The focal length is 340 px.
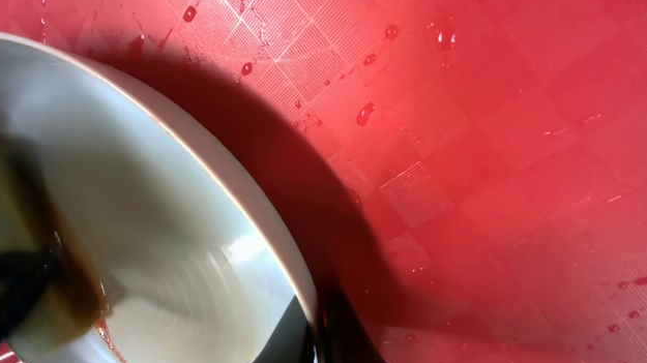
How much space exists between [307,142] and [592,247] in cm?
6.4

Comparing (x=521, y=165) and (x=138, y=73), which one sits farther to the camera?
(x=138, y=73)

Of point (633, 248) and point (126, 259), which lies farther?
point (126, 259)

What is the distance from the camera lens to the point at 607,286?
0.069 m

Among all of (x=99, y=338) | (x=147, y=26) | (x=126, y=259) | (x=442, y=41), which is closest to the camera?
(x=442, y=41)

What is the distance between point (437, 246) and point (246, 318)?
0.066 meters

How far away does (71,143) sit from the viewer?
10.9 cm

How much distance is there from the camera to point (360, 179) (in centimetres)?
8.0

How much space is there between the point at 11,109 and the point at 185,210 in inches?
2.99

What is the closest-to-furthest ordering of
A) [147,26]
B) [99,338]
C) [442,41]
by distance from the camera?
1. [442,41]
2. [147,26]
3. [99,338]

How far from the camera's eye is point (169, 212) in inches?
4.09

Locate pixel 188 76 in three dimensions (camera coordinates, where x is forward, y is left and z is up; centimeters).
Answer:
(8.7, 3.5, 2.8)

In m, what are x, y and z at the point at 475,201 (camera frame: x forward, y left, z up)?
(0.072, -0.033, -0.004)

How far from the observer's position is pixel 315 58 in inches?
2.89

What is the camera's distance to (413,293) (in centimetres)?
8.7

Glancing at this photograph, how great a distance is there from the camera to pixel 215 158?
0.087 metres

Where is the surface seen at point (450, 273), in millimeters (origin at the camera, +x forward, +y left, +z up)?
(81, -31, -22)

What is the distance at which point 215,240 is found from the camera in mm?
101

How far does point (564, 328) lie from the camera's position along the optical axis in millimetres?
75

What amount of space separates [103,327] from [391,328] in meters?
0.134
